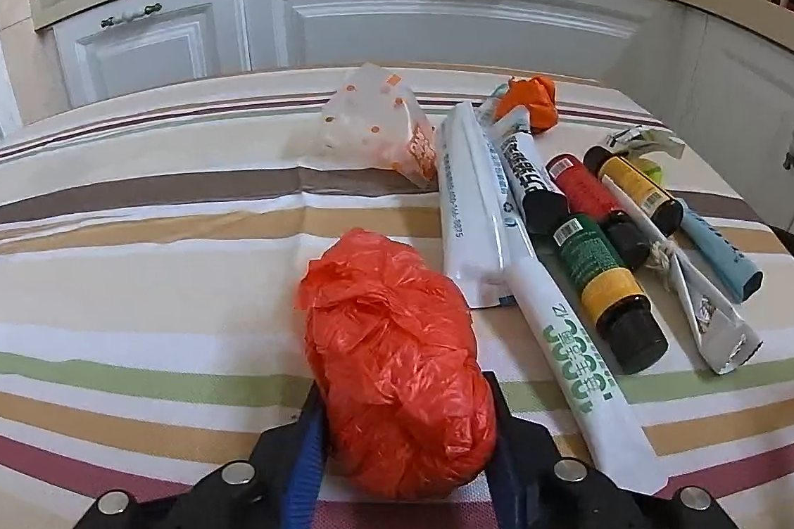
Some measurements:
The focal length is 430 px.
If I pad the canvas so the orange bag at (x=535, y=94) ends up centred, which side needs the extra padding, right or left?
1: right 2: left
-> 1
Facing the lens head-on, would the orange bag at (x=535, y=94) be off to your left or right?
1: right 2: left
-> 2
